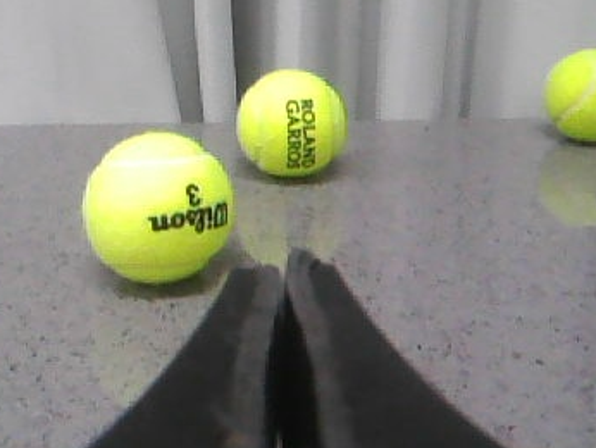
(1) Which is further off, the surface at (23, 252) or the surface at (155, 83)?
1) the surface at (155, 83)
2) the surface at (23, 252)
Solution: 1)
(2) depth of the surface at (99, 338)
1) 116.2 inches
2) 28.2 inches
3) 57.2 inches
4) 13.9 inches
Solution: 4)
(3) is the surface at (467, 114) behind the surface at (231, 355) depth-wise
1) Yes
2) No
Solution: 1)
(4) Camera-to-surface at (331, 314) range?
1) 2.3 inches
2) 4.1 inches
Solution: 2)
(5) Find the distance between the surface at (23, 252) and the surface at (231, 355).
1) 14.2 inches
2) 27.6 inches
Solution: 1)
(6) I'd like the distance from the camera to the surface at (364, 345).
1) 5.3 inches
2) 3.8 inches
3) 2.7 inches
Solution: 2)
(7) I want to know how far the surface at (155, 83) is from the surface at (467, 114).
1) 18.5 inches
2) 33.5 inches
3) 10.2 inches
Solution: 3)
